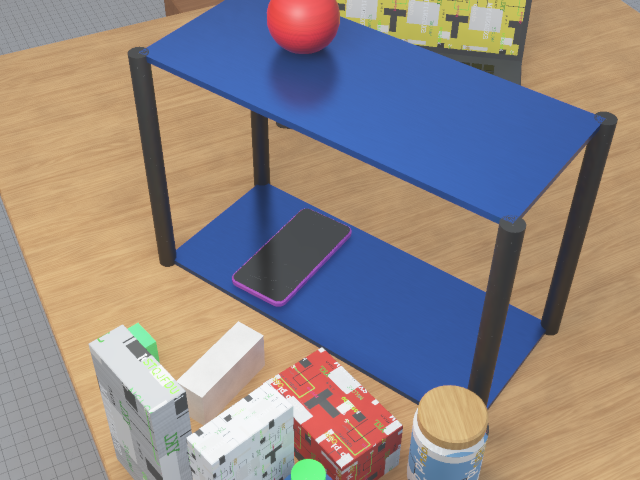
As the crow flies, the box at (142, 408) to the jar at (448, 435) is 0.273m.
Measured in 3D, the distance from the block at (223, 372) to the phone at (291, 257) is 0.219m.
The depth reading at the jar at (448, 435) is 0.838m.
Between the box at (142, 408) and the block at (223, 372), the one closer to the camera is the box.
